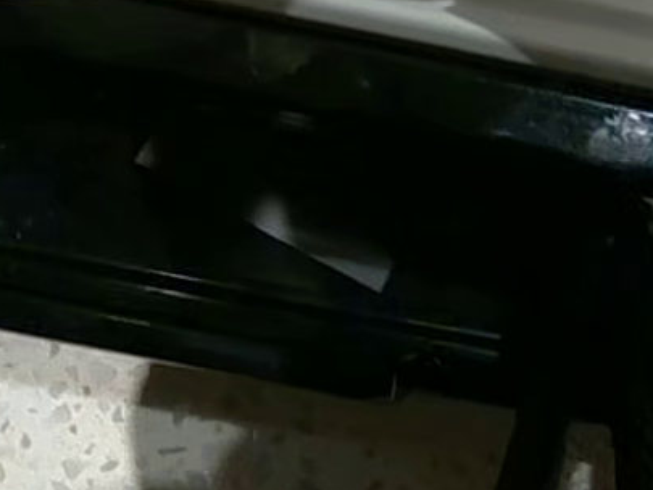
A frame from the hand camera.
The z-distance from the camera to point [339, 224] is 152 mm.
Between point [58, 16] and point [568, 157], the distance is 50 mm.
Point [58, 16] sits 107 mm from the camera.
